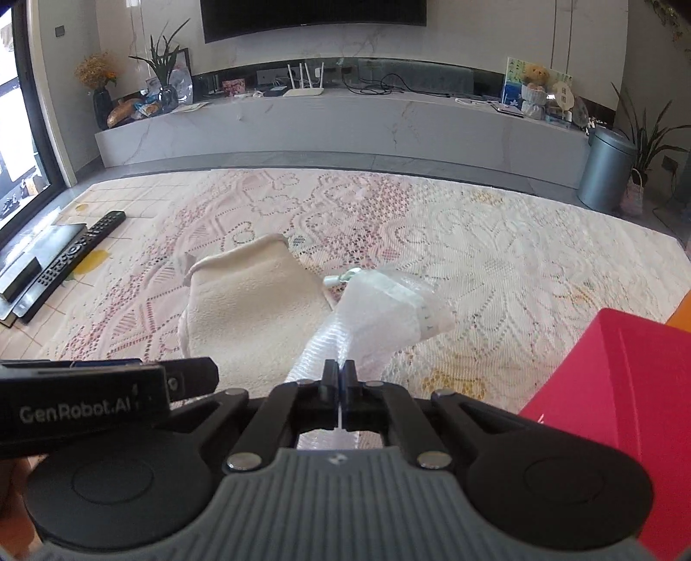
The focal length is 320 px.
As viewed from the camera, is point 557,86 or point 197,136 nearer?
point 557,86

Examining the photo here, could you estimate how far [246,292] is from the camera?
0.241m

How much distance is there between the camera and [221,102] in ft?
4.769

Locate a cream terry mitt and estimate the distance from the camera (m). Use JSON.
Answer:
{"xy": [255, 319], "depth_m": 0.234}

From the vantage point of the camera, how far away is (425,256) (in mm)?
295

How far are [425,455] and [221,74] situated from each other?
211.2cm

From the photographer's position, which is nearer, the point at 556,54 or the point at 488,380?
the point at 488,380

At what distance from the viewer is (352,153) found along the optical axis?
59.01 inches

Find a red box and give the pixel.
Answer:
[622, 389]

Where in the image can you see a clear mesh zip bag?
(380, 315)

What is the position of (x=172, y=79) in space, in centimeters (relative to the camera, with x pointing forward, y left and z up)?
(147.6, 104.6, 131.0)

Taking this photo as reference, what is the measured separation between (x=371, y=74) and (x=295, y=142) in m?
0.550

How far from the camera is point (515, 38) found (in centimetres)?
105.4

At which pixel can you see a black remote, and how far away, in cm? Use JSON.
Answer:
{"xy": [78, 255], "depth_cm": 31.5}

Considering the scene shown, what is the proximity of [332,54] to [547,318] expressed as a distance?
1.691m

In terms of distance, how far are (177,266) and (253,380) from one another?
0.570 feet

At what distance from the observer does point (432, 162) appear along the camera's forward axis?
144.1 cm

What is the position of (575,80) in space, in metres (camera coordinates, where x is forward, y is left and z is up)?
(1.081, -1.229, 1.111)

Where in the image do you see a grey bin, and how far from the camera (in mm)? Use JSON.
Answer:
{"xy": [605, 168], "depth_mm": 1025}

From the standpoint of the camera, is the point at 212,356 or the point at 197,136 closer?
the point at 212,356

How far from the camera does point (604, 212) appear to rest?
1143 millimetres

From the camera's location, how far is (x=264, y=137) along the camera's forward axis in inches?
59.54
